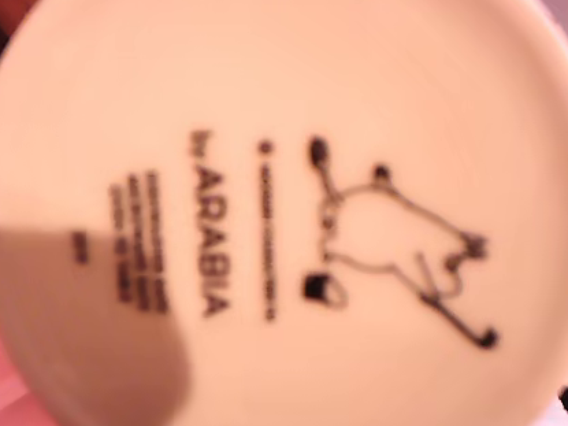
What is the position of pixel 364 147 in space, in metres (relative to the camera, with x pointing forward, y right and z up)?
(0.076, 0.010, 0.008)

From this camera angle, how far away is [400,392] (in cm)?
7.5

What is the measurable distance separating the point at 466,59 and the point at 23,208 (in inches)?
2.22

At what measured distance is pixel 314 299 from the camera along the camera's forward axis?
0.251 feet

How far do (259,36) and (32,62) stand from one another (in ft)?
0.088

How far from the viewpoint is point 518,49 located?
2.99 inches

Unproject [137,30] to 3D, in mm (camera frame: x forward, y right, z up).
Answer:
(75, -17, 21)

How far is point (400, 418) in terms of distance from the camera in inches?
2.94

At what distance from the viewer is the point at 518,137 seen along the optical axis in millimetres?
76

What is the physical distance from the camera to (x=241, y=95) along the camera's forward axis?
0.249 feet

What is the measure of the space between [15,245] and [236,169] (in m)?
0.029

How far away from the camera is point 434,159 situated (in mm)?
76

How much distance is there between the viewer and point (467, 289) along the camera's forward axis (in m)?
0.076

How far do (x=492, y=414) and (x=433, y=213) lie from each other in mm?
26

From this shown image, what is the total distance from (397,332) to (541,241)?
20mm

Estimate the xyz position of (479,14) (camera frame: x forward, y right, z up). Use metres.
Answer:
(0.076, 0.023, 0.023)

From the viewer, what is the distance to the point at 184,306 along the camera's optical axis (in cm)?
7.6
